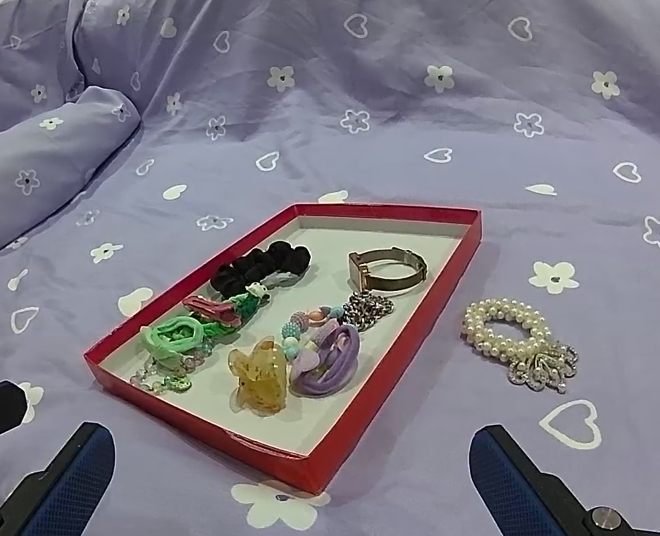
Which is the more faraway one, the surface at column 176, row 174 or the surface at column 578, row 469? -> the surface at column 176, row 174
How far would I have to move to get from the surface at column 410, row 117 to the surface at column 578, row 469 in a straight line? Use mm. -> 517 mm
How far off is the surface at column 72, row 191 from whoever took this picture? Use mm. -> 677 mm
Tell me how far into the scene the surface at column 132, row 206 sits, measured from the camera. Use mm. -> 590 mm
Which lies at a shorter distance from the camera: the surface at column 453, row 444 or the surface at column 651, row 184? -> the surface at column 453, row 444
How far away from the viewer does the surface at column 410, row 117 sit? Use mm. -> 585 mm
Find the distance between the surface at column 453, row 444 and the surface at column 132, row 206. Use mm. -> 558 mm
